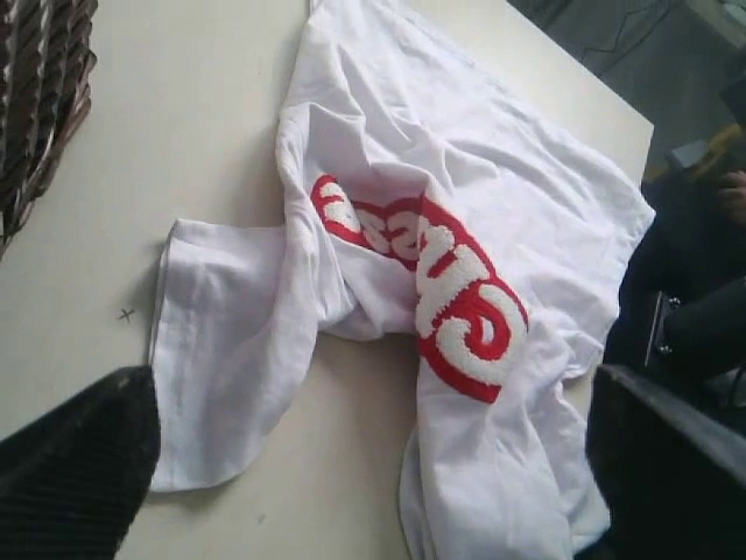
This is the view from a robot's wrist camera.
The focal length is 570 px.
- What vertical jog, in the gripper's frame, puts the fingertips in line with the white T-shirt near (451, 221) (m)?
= 0.047 down
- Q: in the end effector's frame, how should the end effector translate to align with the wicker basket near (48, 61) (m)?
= 0.159 left, 0.061 up
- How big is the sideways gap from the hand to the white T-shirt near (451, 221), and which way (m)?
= 0.055 right
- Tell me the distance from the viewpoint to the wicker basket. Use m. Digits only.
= 0.282
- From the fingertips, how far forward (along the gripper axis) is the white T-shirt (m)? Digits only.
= 0.281
